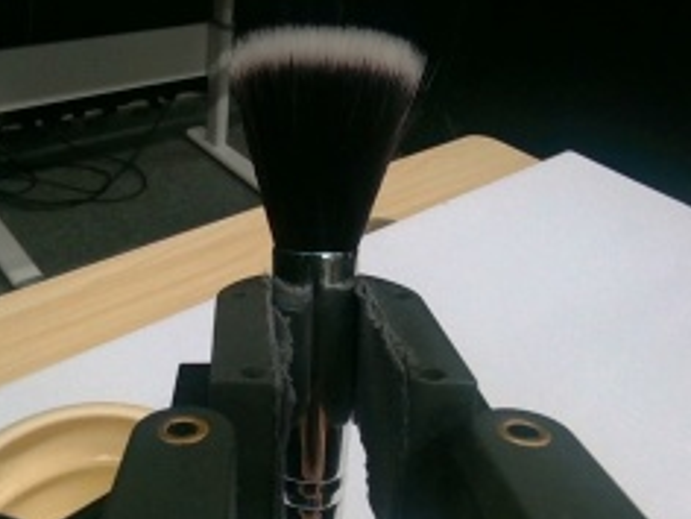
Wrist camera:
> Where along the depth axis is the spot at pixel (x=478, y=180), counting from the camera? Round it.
0.63 meters.
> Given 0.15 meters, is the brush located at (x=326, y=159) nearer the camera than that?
Yes.
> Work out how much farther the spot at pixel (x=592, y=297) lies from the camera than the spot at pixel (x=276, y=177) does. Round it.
0.37 meters.
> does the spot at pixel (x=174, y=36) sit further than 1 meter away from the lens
Yes.
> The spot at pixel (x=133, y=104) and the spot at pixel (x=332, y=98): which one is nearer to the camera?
The spot at pixel (x=332, y=98).
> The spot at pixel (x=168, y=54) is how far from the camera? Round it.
1.78 meters.
